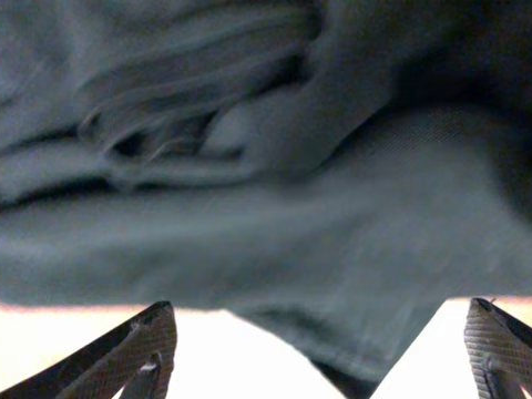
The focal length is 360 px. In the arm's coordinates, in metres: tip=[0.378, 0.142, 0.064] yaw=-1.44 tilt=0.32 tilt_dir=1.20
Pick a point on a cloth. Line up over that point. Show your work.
Cloth: pixel (466, 121)
Spot straight below the gripper: (362, 238)
Offset right in the image ≈ 0.036 m
Offset up in the image ≈ 0.052 m
Image right, in the arm's axes = (cos(yaw), sin(yaw)) = (cos(-1.44), sin(-1.44)) = (0.130, -0.991)
Image up, in the arm's axes = (-sin(yaw), cos(yaw)) = (0.991, 0.130)
Move = offset right × image right + offset up × image up = 0.036 × (0.130, -0.991) + 0.052 × (0.991, 0.130) = (0.056, -0.029) m
Target = tip + move = (0.378, 0.142) + (0.056, -0.029) = (0.434, 0.113) m
Length of the move = √(0.056² + (-0.029)²) = 0.063 m
Lined up before the move (within 0.02 m)? 0.063 ≥ 0.02, so no
